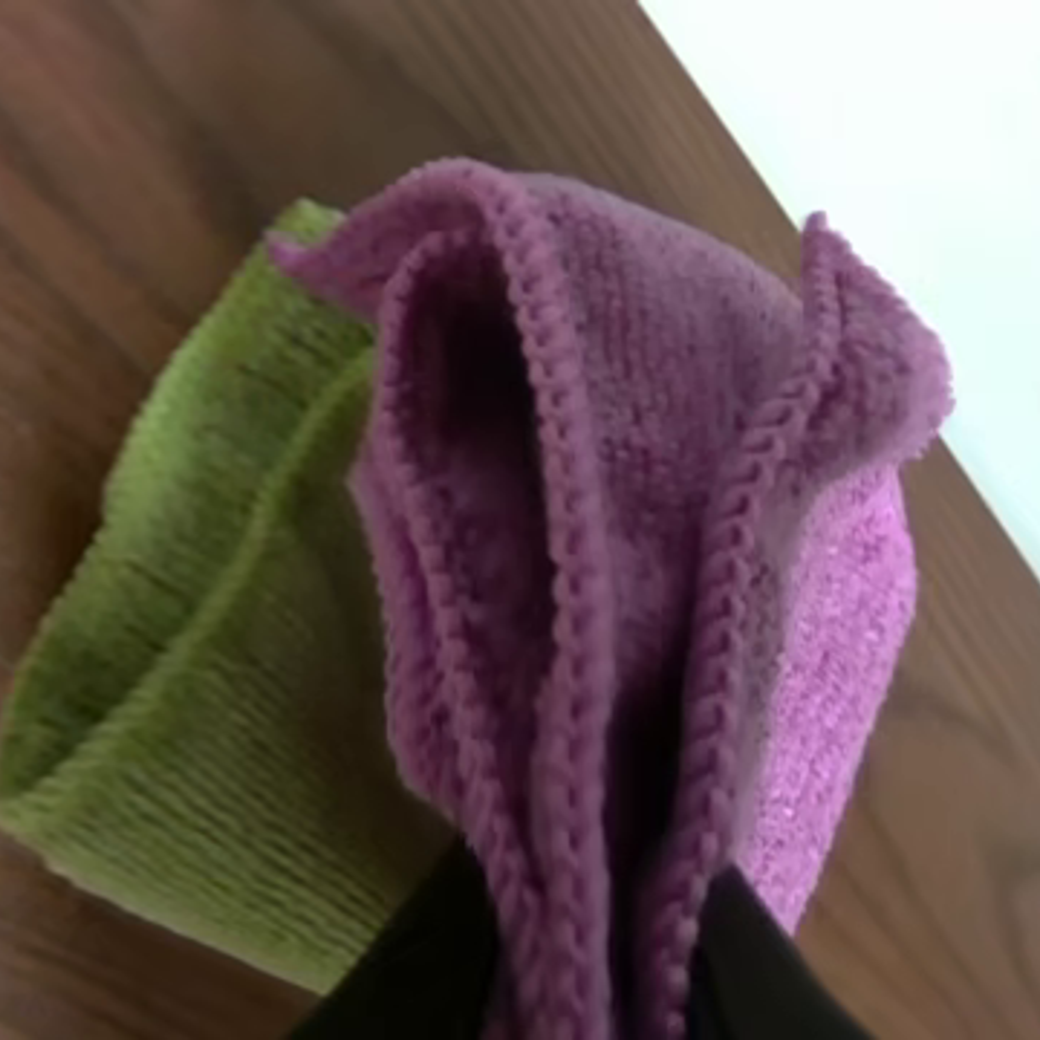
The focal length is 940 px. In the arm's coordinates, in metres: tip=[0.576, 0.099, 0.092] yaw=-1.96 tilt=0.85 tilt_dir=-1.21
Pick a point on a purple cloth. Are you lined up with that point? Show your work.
Purple cloth: at (628, 550)
Where the gripper would land if lowered straight down: (359, 782)
Error right in the image ≈ -0.006 m (measured parallel to the ground, though from here the point appears right of the landing spot)
Error up in the image ≈ 0.030 m
Image right, in the arm's axes = (cos(yaw), sin(yaw)) = (cos(-1.96), sin(-1.96)) = (-0.379, -0.925)
Image up, in the arm's axes = (-sin(yaw), cos(yaw)) = (0.925, -0.379)
Move = error right × image right + error up × image up = -0.006 × (-0.379, -0.925) + 0.030 × (0.925, -0.379) = (0.030, -0.006) m
Target = tip + move = (0.576, 0.099) + (0.030, -0.006) = (0.606, 0.093) m
Distance to move = √(0.030² + (-0.006)²) = 0.031 m
Lined up (within 0.02 m)? 0.031 ≥ 0.02, so no
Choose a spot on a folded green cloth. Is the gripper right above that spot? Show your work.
Folded green cloth: at (180, 694)
Where the gripper would land if lowered straight down: (359, 782)
Error right in the image ≈ -0.021 m
Error up in the image ≈ 0.013 m
Image right, in the arm's axes = (cos(yaw), sin(yaw)) = (cos(-1.96), sin(-1.96)) = (-0.379, -0.925)
Image up, in the arm's axes = (-sin(yaw), cos(yaw)) = (0.925, -0.379)
Move = error right × image right + error up × image up = -0.021 × (-0.379, -0.925) + 0.013 × (0.925, -0.379) = (0.020, 0.014) m
Target = tip + move = (0.576, 0.099) + (0.020, 0.014) = (0.596, 0.113) m
Distance to move = √(0.020² + 0.014²) = 0.024 m
Lined up (within 0.02 m)? 0.024 ≥ 0.02, so no
